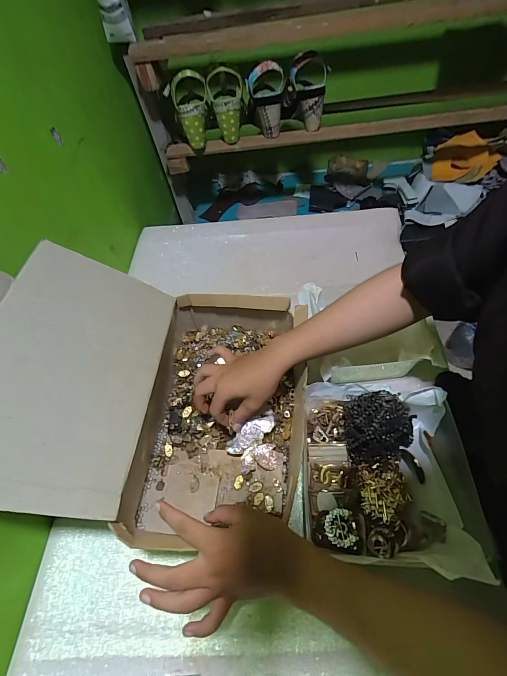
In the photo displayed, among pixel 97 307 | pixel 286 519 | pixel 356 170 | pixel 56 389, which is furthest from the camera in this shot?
pixel 356 170

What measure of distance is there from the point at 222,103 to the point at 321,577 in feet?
2.709

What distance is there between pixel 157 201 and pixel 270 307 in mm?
655

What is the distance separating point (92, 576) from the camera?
401 mm

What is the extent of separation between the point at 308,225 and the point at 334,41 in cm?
38.2

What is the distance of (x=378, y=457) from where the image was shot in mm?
418

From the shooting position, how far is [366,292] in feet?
1.260

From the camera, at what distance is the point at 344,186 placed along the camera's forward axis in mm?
1006

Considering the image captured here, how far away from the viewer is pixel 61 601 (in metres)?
0.388

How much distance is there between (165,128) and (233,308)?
1.921ft

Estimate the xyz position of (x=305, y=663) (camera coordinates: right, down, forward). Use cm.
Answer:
(5.6, 34.9, 33.8)

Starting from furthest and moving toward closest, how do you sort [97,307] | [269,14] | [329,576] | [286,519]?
1. [269,14]
2. [97,307]
3. [286,519]
4. [329,576]

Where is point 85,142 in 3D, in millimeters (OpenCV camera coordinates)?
(-410, -478, 803)

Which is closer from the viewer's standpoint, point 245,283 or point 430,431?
point 430,431

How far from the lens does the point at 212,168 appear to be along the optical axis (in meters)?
1.084

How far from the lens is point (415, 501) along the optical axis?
41.2 centimetres

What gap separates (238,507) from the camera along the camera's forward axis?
0.319 meters

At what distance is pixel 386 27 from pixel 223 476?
0.905 meters

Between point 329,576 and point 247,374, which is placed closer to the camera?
point 329,576

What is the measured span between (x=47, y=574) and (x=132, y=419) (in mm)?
222

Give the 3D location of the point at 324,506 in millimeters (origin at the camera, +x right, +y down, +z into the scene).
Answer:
(84, 199, 374)

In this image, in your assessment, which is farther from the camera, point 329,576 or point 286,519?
point 286,519

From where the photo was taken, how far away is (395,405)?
0.427 m
